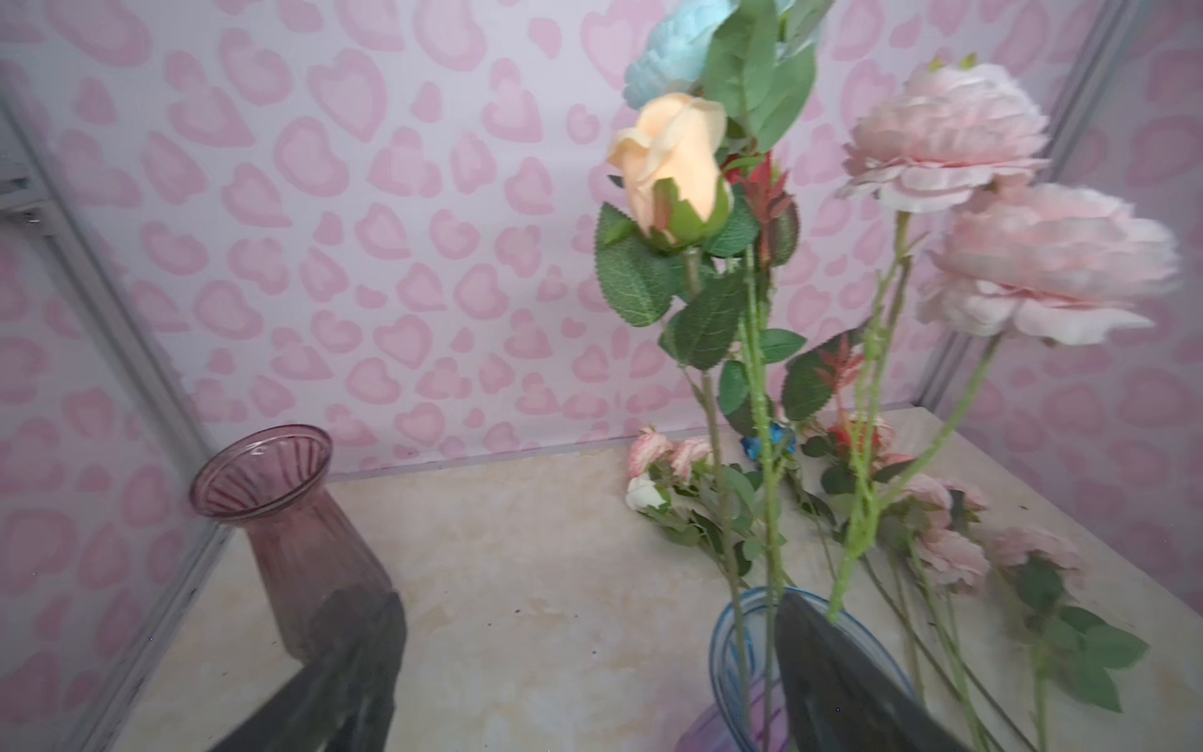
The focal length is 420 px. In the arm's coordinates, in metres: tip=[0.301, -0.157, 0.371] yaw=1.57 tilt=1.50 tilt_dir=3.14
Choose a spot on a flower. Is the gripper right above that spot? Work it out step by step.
Flower: pixel (1050, 257)
Going straight down, the gripper lands: below the image
Error right in the image ≈ 0.176 m
Error up in the image ≈ 0.100 m
Image right, in the arm's axes = (cos(yaw), sin(yaw)) = (cos(1.57), sin(1.57)) = (0.001, 1.000)
Image up, in the arm's axes = (-sin(yaw), cos(yaw)) = (-1.000, 0.001)
Move = error right * image right + error up * image up = 0.176 * (0.001, 1.000) + 0.100 * (-1.000, 0.001) = (-0.100, 0.176) m
Target = tip + move = (0.301, -0.157) + (-0.100, 0.176) = (0.201, 0.019) m
Distance to move = sqrt((-0.100)^2 + 0.176^2) = 0.202 m
Lined up (within 0.02 m)? 0.202 >= 0.02, so no
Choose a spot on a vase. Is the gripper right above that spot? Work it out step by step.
Vase: pixel (260, 487)
Going straight down, the gripper lands: below the image
Error right in the image ≈ -0.275 m
Error up in the image ≈ 0.218 m
Image right, in the arm's axes = (cos(yaw), sin(yaw)) = (cos(1.57), sin(1.57)) = (0.001, 1.000)
Image up, in the arm's axes = (-sin(yaw), cos(yaw)) = (-1.000, 0.001)
Move = error right * image right + error up * image up = -0.275 * (0.001, 1.000) + 0.218 * (-1.000, 0.001) = (-0.218, -0.275) m
Target = tip + move = (0.301, -0.157) + (-0.218, -0.275) = (0.083, -0.432) m
Distance to move = sqrt((-0.218)^2 + (-0.275)^2) = 0.351 m
Lined up (within 0.02 m)? 0.351 >= 0.02, so no
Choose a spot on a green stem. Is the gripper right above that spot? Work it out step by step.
Green stem: pixel (691, 254)
Going straight down, the gripper lands: below the image
Error right in the image ≈ 0.049 m
Error up in the image ≈ 0.134 m
Image right, in the arm's axes = (cos(yaw), sin(yaw)) = (cos(1.57), sin(1.57)) = (0.001, 1.000)
Image up, in the arm's axes = (-sin(yaw), cos(yaw)) = (-1.000, 0.001)
Move = error right * image right + error up * image up = 0.049 * (0.001, 1.000) + 0.134 * (-1.000, 0.001) = (-0.134, 0.049) m
Target = tip + move = (0.301, -0.157) + (-0.134, 0.049) = (0.167, -0.108) m
Distance to move = sqrt((-0.134)^2 + 0.049^2) = 0.143 m
Lined up (within 0.02 m)? 0.143 >= 0.02, so no
